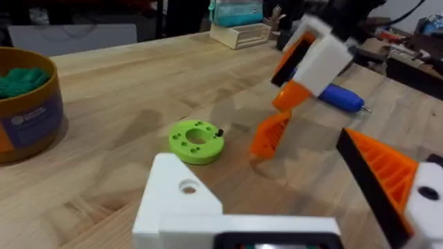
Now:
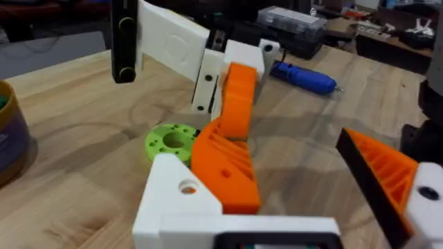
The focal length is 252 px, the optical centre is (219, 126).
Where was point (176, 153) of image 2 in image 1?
[197, 149]
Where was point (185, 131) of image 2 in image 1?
[207, 129]
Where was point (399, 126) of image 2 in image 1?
[425, 155]
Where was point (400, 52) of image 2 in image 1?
[432, 81]
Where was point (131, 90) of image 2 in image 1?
[159, 83]
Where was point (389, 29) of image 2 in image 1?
[423, 55]
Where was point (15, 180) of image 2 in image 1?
[45, 152]
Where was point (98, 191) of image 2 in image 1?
[119, 174]
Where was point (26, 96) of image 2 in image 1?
[65, 75]
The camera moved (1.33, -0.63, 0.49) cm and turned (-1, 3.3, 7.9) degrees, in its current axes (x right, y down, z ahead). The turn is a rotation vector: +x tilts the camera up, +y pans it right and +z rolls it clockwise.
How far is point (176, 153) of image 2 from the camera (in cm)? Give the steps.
Same point in image 1: (197, 149)
Lens distortion: small
Corrected for the turn = (197, 149) rotated by (1, -3.3, -7.9) degrees = (185, 149)
Shift in x = 185 - 176 = 9 px, too small to triangulate
Estimated depth ≈ 37.1 cm
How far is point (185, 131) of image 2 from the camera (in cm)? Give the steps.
Same point in image 1: (207, 129)
Lens distortion: small
Corrected for the turn = (207, 129) rotated by (1, -3.3, -7.9) degrees = (193, 127)
Shift in x = 193 - 185 = 8 px, too small to triangulate
Estimated depth ≈ 41.4 cm
